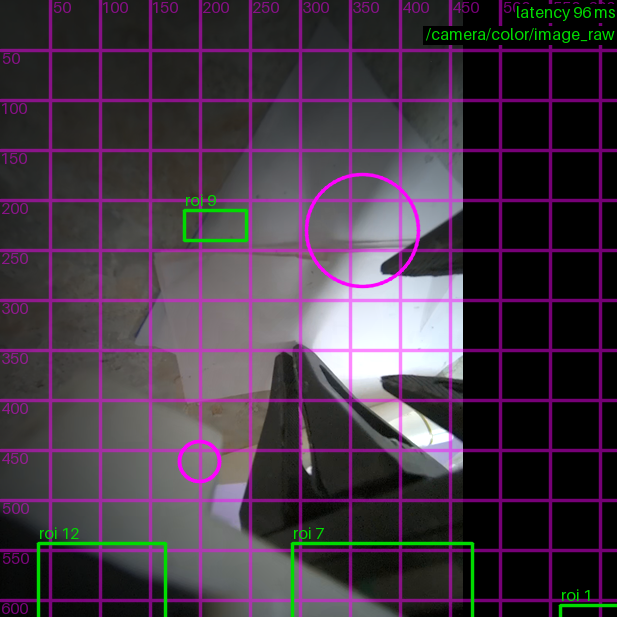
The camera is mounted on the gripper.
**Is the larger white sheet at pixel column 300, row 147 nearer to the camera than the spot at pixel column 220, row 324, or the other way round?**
The larger white sheet at pixel column 300, row 147.

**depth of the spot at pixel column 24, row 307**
Approx. 11.3 centimetres.

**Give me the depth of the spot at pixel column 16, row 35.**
Approx. 7.8 centimetres.

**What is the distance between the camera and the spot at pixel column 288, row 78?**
Approx. 8.5 centimetres.

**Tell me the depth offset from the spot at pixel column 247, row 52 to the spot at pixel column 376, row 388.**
Approx. 8.1 centimetres.

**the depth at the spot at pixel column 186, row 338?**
Approx. 12.8 centimetres.

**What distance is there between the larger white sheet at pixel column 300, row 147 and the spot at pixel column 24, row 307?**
Approx. 11.7 centimetres.

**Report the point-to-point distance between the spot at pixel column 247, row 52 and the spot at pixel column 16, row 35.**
Approx. 5.6 centimetres.

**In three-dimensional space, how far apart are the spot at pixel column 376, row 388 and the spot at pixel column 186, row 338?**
Approx. 12.2 centimetres.

